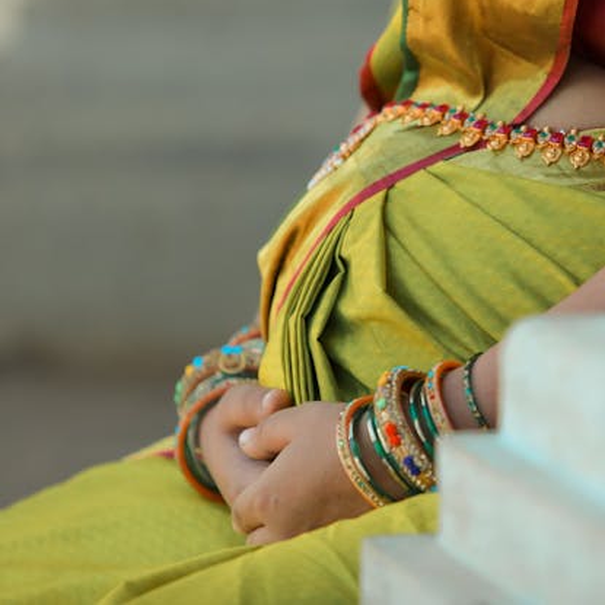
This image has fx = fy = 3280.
Prompt: Tell me the actual length of the beaded bangle near x=401, y=429. Use meters. Digits only.
Response: 0.07

Prompt: What would a ruler say the colorful bracelet near x=193, y=427 is, lengthwise? Use meters. Digits only.
Response: 0.07

